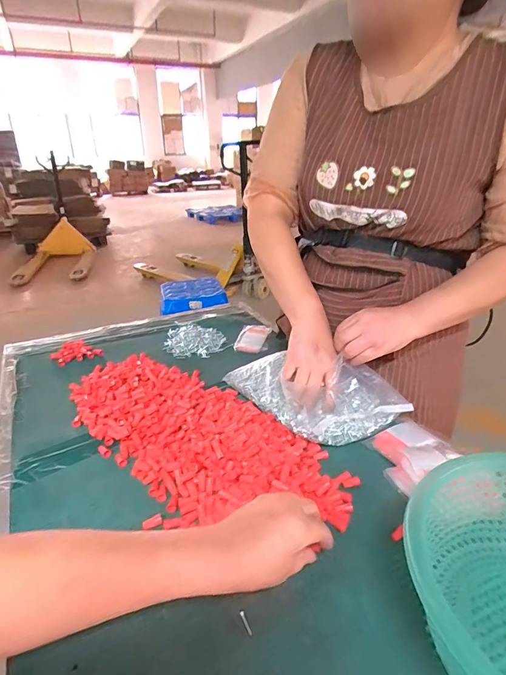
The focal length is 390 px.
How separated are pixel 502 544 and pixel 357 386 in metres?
0.273

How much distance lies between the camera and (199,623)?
372 millimetres

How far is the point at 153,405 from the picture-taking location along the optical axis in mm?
637

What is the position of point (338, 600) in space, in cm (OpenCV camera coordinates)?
(8.6, 26.2, 38.9)

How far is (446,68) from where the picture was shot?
581mm

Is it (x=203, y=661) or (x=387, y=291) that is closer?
(x=203, y=661)

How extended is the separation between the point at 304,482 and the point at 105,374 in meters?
0.429

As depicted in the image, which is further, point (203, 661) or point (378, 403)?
point (378, 403)

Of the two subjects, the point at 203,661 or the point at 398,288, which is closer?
the point at 203,661

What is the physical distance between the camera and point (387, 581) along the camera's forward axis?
1.350 ft

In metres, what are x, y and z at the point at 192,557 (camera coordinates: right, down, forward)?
(-0.050, 0.181, 0.321)

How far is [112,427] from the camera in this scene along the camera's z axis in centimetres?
62.1

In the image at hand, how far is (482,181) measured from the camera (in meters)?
0.576

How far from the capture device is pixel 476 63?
0.572 m

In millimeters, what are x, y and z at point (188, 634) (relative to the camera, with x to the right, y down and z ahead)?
(-60, 277, 364)

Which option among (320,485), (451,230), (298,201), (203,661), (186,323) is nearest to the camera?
(203,661)

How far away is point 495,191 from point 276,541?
589 mm

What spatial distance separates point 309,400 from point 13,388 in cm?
55.9

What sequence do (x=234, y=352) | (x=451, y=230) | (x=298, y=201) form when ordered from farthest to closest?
(x=234, y=352) → (x=298, y=201) → (x=451, y=230)

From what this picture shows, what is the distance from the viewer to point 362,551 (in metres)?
0.441

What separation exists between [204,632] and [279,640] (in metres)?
0.071

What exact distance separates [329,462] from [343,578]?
0.169 meters

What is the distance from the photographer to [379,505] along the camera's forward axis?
496 mm
